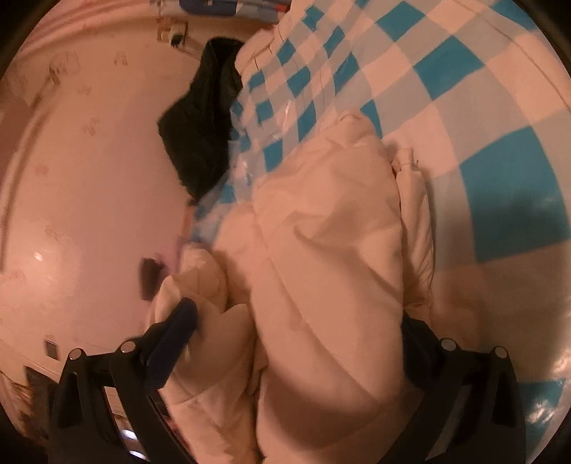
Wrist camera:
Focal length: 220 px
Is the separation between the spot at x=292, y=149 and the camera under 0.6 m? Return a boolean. True
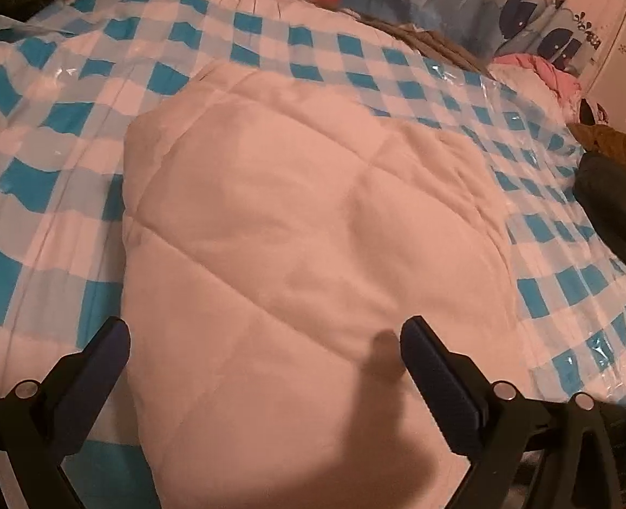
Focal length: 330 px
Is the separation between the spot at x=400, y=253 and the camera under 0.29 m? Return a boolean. True
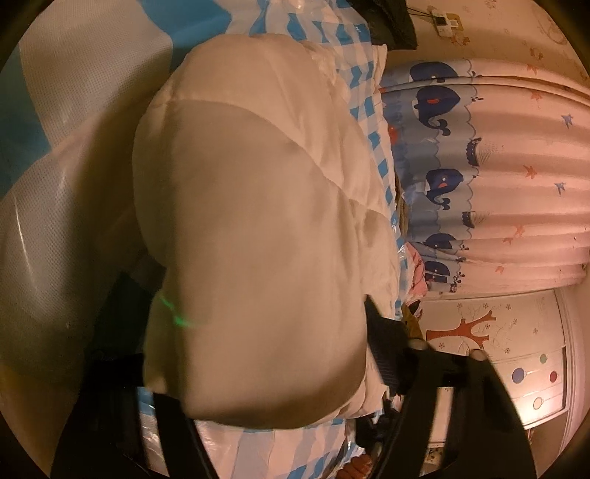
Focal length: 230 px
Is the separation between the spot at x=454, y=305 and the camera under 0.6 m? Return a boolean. False
